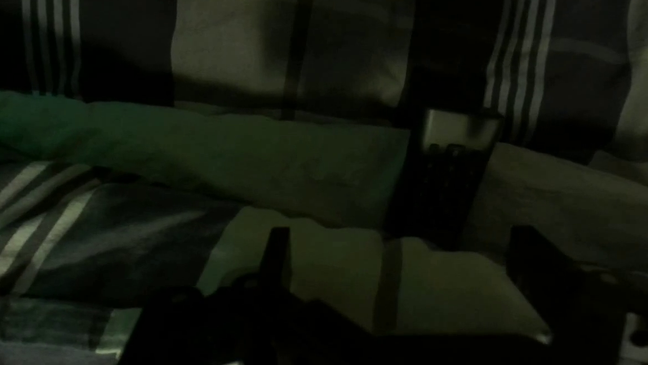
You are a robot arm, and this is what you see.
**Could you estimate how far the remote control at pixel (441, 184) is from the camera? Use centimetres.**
26.1

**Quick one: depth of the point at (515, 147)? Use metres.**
0.288

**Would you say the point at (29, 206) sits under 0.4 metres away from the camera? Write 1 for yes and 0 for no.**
1

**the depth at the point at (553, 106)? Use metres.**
0.293

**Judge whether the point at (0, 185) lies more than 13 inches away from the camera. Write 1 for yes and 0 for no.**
0

